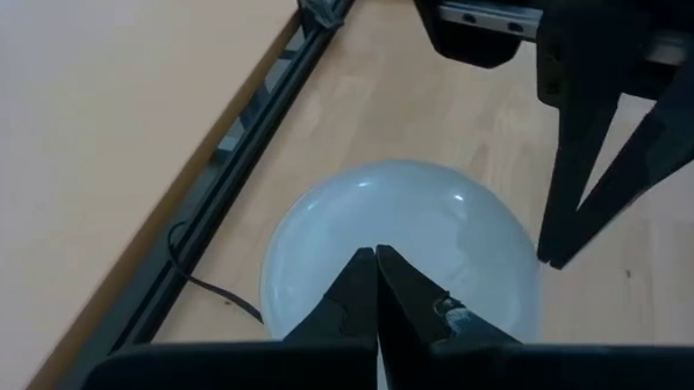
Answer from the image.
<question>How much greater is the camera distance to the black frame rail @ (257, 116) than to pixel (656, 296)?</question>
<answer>13.0 cm</answer>
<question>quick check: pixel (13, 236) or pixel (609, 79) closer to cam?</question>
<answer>Pixel (609, 79)</answer>
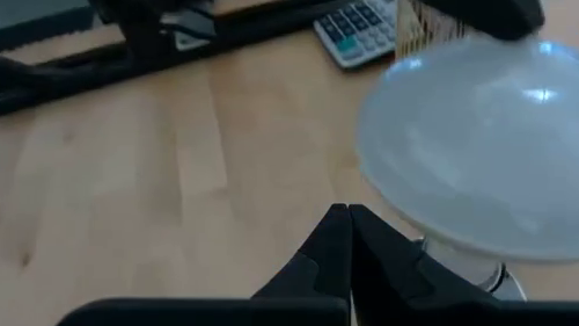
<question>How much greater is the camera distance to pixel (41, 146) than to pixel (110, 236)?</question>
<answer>10.0 cm</answer>
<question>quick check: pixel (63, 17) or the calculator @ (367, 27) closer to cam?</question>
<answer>The calculator @ (367, 27)</answer>
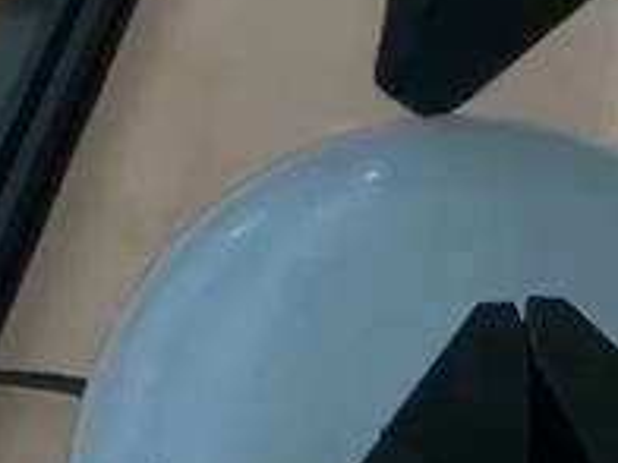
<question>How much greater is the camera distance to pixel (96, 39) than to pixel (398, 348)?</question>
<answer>21.1 cm</answer>
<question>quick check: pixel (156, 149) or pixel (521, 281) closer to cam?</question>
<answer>Pixel (521, 281)</answer>
